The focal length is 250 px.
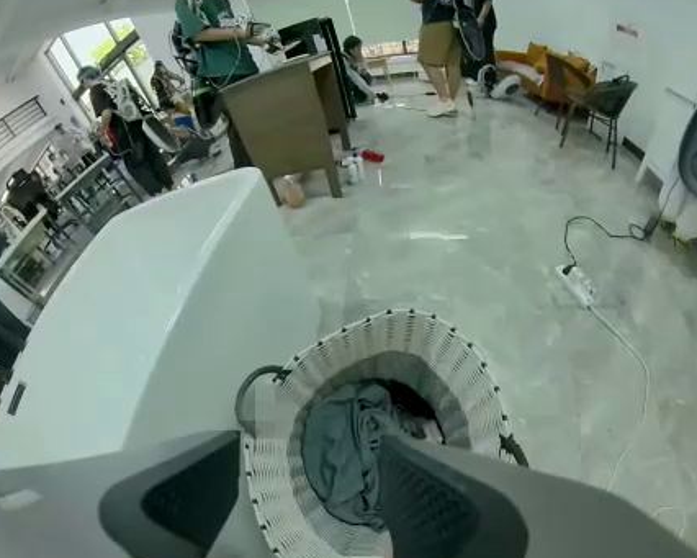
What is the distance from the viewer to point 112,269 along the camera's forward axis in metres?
0.621

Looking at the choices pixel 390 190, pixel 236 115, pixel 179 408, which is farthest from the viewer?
pixel 390 190

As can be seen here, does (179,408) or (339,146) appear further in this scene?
(339,146)

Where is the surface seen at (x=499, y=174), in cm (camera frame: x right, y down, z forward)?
(95.5, -66.9, 142.6)

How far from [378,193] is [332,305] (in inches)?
30.98

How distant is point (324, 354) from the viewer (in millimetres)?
436

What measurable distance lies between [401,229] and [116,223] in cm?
119.2

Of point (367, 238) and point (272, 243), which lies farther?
point (367, 238)

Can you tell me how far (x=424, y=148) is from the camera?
5.760 feet

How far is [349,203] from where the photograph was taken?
139.7cm

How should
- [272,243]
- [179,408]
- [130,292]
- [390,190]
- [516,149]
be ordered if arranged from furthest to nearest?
1. [516,149]
2. [390,190]
3. [130,292]
4. [272,243]
5. [179,408]

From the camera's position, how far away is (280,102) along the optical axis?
103.5 cm

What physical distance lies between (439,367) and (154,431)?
47.6 centimetres

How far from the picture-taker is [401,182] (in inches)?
57.95

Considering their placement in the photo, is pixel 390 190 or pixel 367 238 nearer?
pixel 367 238

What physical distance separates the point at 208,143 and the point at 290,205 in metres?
2.674

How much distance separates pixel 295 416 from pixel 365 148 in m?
1.981

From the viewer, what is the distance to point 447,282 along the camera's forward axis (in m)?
0.959

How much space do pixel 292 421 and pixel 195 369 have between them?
0.220 m

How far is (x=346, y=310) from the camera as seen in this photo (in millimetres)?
937

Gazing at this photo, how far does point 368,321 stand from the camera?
0.444 meters

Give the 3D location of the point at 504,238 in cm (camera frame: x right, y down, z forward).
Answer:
(72.1, -20.0, 107.2)

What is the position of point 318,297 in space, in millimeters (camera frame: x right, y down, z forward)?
(-122, 72, 996)
